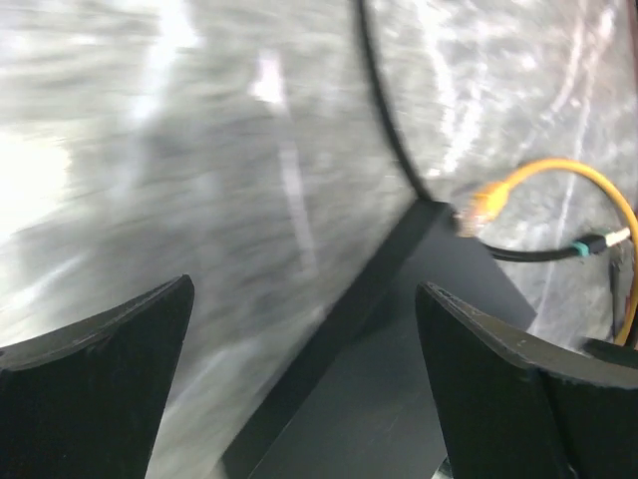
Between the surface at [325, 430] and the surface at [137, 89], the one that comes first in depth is the surface at [137, 89].
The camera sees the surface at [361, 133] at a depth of 183 millimeters.
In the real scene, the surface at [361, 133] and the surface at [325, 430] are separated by 136 millimeters, point to point.
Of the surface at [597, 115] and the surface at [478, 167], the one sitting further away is the surface at [597, 115].
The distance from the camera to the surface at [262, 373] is 182 millimeters.
